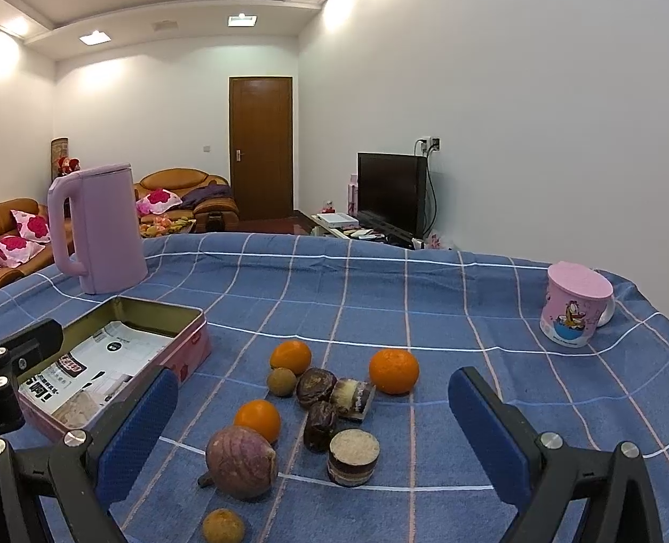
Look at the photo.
Relative to the camera, the spot at [186, 39] sits at a depth of 3.290 m.
From the viewpoint of this photo, the tin seen at [194, 352] is 0.302 m away.
The tin seen at [194, 352] and the purple round fruit seen at [240, 461] are 0.167 m apart.
The z-distance from the camera to the purple round fruit seen at [240, 461] is 0.163 m.
The pink cartoon mug seen at [574, 310] is at a depth of 0.327 m.
